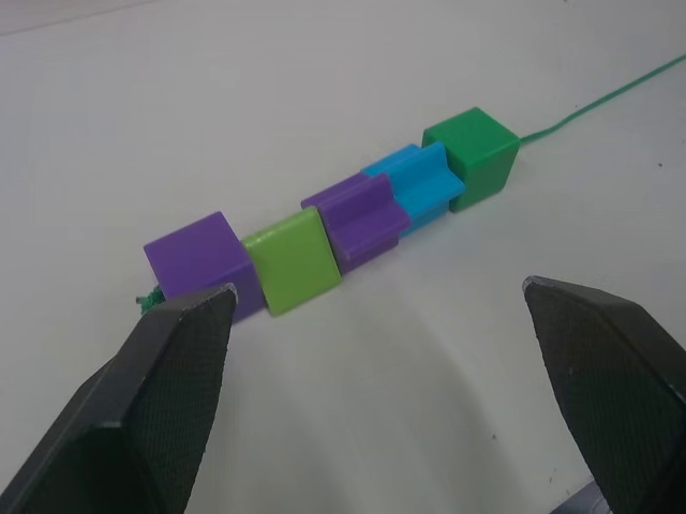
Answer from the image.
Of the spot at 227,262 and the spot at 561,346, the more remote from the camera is the spot at 227,262.
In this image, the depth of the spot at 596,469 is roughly 76 millimetres.
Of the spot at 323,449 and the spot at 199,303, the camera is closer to the spot at 199,303.
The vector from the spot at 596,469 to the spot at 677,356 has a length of 27 millimetres.
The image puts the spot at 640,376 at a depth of 64 millimetres.
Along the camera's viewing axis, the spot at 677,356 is 64 millimetres out.
